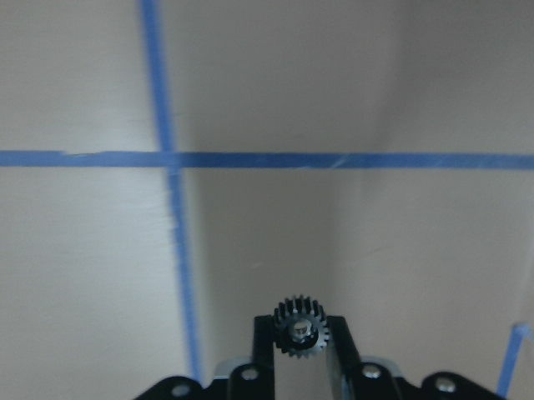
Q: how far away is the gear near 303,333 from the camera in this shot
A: 15.1 cm
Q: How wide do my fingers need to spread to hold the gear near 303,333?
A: 2.0 cm
